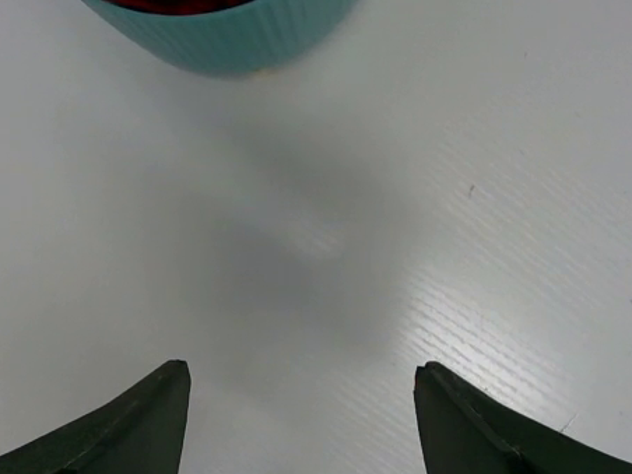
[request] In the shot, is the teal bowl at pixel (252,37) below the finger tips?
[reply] no
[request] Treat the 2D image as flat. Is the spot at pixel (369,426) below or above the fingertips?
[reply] below
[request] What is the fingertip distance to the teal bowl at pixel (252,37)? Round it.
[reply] roughly 14 cm
